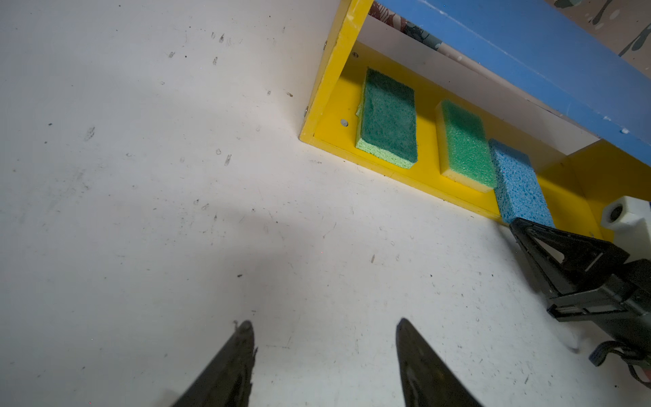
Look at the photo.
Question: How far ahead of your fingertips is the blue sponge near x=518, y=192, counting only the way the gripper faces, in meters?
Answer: I'd say 0.210 m.

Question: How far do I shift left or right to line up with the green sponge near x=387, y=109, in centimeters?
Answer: Something like 7.4 cm to the right.

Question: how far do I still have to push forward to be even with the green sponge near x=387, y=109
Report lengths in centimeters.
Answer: About 22.0 cm.

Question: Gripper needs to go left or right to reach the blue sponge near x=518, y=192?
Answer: I'd say right.

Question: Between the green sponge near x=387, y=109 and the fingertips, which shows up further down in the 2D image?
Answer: The fingertips are further down in the 2D image.

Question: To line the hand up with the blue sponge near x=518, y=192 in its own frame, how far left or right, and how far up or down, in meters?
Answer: The gripper should go 0.258 m to the right and 0.042 m down.

